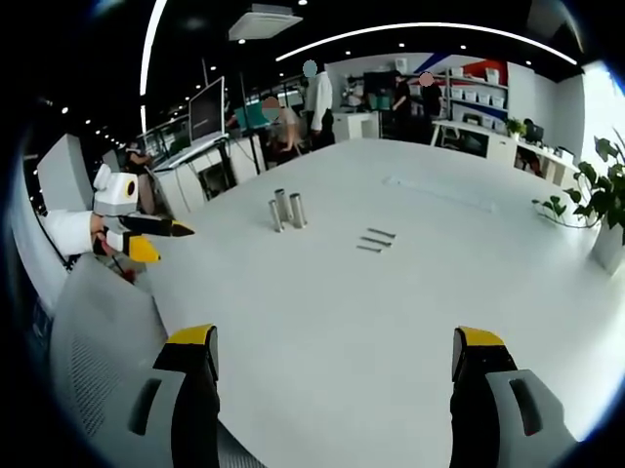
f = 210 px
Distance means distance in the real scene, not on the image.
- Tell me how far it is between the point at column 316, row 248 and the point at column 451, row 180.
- ~0.458 m
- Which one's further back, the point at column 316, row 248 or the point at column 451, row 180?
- It would be the point at column 451, row 180.
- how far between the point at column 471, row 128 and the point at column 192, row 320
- ~3.316 m
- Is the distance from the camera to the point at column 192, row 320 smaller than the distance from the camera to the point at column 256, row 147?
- yes
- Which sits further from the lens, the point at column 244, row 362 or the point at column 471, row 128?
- I think the point at column 471, row 128.
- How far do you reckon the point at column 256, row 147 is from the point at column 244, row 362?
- 2.210 m or so.
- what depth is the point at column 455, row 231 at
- Roughly 0.324 m from the viewpoint.
